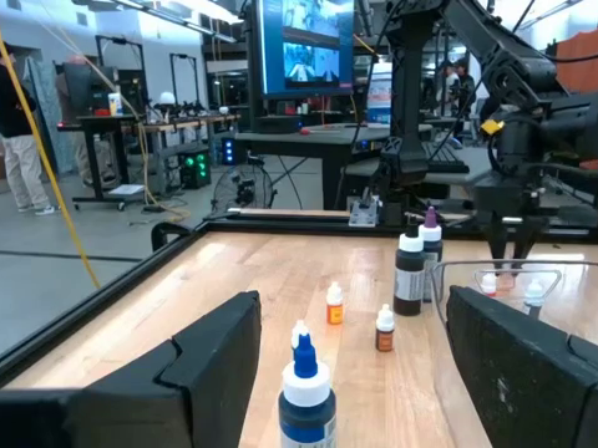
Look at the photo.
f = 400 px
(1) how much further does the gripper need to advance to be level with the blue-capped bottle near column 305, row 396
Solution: 8.4 cm.
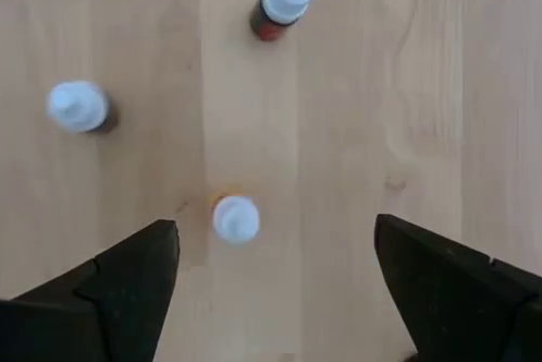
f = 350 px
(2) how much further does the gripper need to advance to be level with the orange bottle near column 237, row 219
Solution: 1.8 cm.
